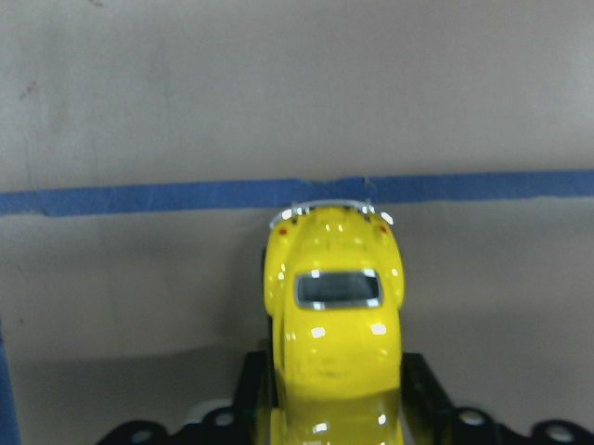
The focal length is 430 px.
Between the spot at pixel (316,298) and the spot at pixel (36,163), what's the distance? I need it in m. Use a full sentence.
Measured in 3D, the distance from the spot at pixel (316,298) to the spot at pixel (36,163) is 0.112m.
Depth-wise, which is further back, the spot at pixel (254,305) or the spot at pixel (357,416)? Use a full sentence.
Between the spot at pixel (254,305) and the spot at pixel (357,416), the more distant from the lens is the spot at pixel (254,305).
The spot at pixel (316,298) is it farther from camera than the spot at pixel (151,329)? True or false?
false
